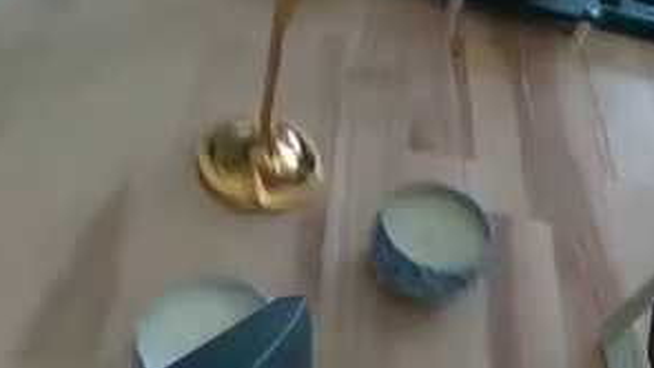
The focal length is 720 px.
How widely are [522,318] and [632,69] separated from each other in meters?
0.27

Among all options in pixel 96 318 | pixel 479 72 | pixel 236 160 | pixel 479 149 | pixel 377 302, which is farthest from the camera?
pixel 479 72

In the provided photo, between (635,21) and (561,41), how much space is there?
0.07 metres

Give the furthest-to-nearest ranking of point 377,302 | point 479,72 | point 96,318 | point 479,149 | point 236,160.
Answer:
1. point 479,72
2. point 479,149
3. point 236,160
4. point 377,302
5. point 96,318

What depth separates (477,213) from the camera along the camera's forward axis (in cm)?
36.9

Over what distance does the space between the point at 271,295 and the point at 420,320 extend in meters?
0.07

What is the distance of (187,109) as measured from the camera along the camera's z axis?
17.05 inches

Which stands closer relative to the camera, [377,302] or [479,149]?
[377,302]

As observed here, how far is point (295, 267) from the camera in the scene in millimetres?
370

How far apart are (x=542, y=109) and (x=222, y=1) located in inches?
9.13

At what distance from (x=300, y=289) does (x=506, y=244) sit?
124 millimetres

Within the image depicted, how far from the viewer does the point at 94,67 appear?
1.452 feet

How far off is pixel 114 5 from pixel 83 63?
60 mm

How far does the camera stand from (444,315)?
1.193 ft

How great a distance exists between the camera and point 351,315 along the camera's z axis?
35.6 cm

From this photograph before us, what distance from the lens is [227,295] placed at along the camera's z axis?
318 mm

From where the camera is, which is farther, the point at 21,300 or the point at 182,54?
the point at 182,54

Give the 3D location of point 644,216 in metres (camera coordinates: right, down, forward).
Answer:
(0.202, 0.020, 0.435)

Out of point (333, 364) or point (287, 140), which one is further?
point (287, 140)

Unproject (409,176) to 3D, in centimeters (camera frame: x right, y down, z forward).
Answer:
(5.0, -0.4, 42.5)

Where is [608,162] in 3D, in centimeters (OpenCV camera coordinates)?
(19.0, -1.4, 46.3)

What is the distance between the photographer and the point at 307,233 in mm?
386

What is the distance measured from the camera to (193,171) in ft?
1.32
